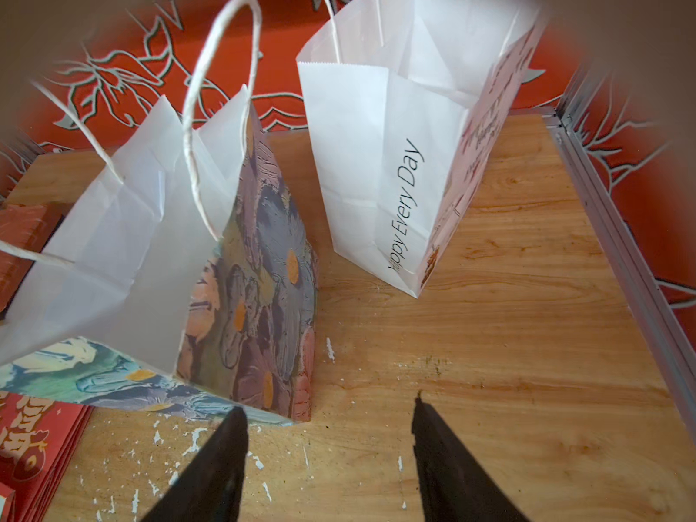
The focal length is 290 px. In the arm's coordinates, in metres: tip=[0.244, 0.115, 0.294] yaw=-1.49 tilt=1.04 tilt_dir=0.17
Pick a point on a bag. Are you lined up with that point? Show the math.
Bag: at (408, 104)
Where the gripper would land if it went straight down: (368, 446)
Gap right in the picture ~ 0.051 m
Gap up in the picture ~ 0.196 m
Picture right, in the arm's axes = (cos(yaw), sin(yaw)) = (cos(-1.49), sin(-1.49)) = (0.081, -0.997)
Picture up, in the arm's axes = (-sin(yaw), cos(yaw)) = (0.997, 0.081)
Move = gap right * picture right + gap up * picture up = 0.051 * (0.081, -0.997) + 0.196 * (0.997, 0.081) = (0.200, -0.035) m
Goal = tip + move = (0.244, 0.115) + (0.200, -0.035) = (0.444, 0.080) m
Distance to move = sqrt(0.200**2 + (-0.035)**2) = 0.203 m
Lined up (within 0.02 m)? 0.203 >= 0.02, so no
